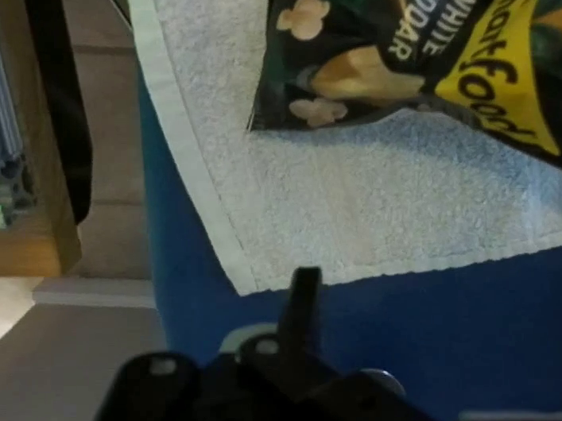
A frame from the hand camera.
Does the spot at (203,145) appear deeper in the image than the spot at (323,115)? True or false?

True.

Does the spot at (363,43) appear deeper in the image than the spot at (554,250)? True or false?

False.

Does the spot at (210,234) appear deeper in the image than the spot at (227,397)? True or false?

True.

